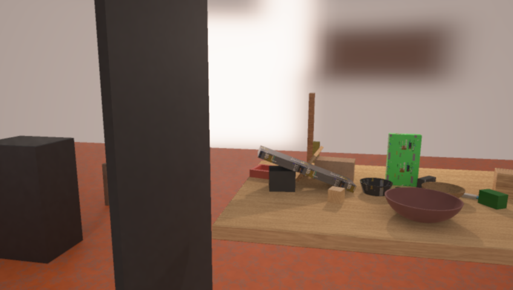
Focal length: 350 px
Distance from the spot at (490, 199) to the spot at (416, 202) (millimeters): 162
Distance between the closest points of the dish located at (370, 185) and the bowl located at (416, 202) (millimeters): 51
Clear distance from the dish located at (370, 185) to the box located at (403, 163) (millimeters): 43
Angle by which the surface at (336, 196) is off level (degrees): 90
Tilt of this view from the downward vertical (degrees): 80
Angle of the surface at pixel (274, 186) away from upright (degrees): 0
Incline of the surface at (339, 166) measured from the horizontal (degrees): 90
